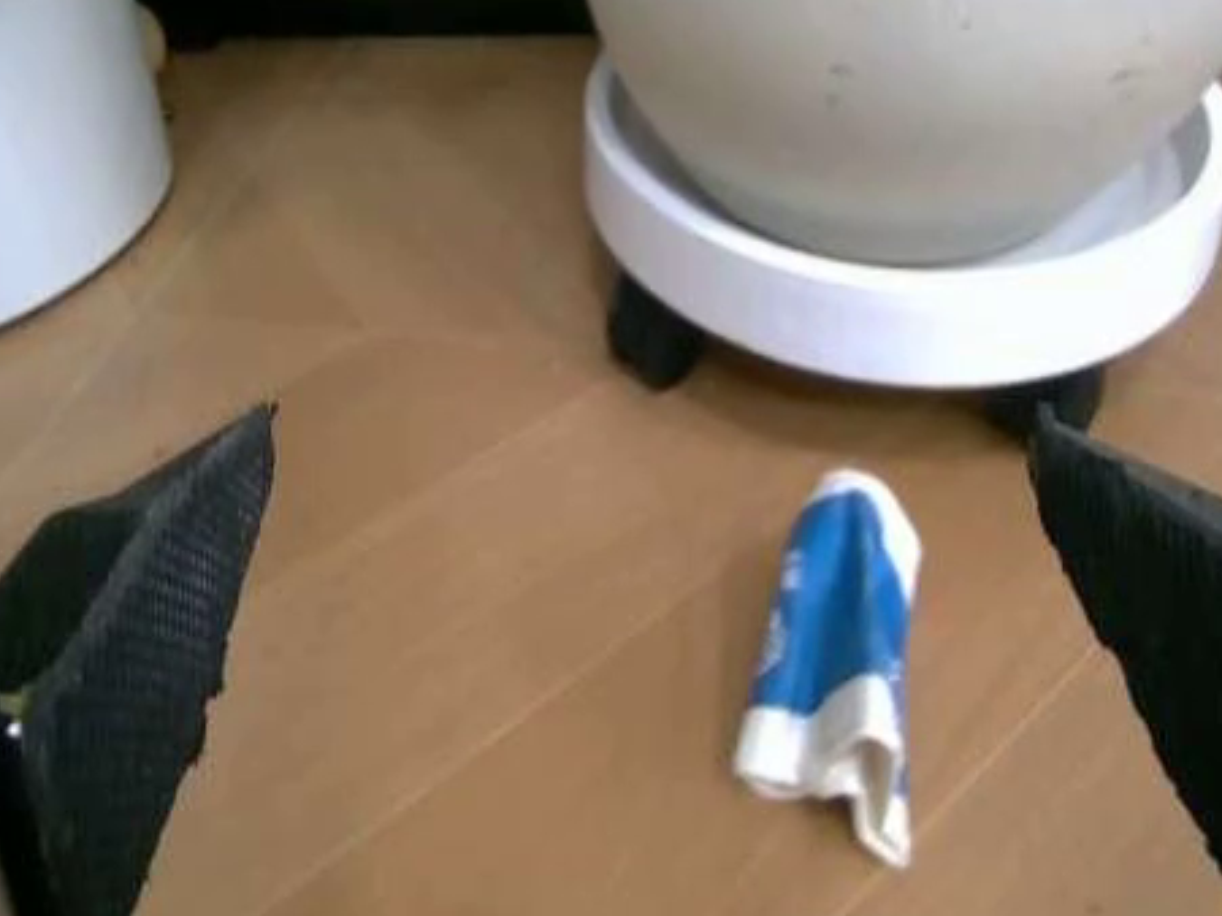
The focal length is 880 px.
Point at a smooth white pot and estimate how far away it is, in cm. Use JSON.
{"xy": [909, 1], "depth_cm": 36.9}
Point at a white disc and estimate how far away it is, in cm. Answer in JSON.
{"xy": [1060, 304], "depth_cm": 43.0}
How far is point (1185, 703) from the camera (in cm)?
9.4
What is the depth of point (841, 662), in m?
0.376
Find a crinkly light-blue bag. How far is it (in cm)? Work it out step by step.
Position in the image: (825, 724)
Edge pixels: (760, 665), (904, 670)
Span in the image = √((904 − 760)² + (670 − 665)²) = 144 px
Actual span ≈ 6.2 cm
Depth = focal length × actual span ÷ span in the image = 880 × 6.2 ÷ 144 = 37.9 cm
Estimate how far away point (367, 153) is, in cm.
81.7
